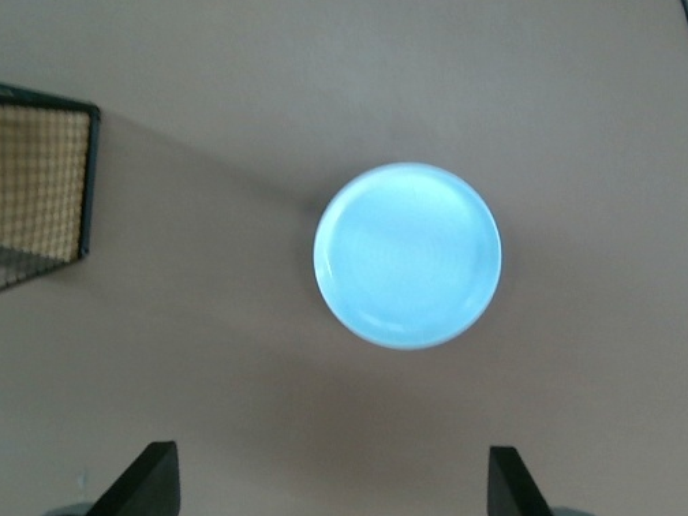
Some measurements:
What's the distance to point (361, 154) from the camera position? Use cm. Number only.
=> 51.8
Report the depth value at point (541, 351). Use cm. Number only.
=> 54.7
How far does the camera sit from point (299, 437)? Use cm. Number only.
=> 59.8
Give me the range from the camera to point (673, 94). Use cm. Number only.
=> 47.6
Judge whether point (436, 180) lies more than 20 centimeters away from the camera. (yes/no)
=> Yes.
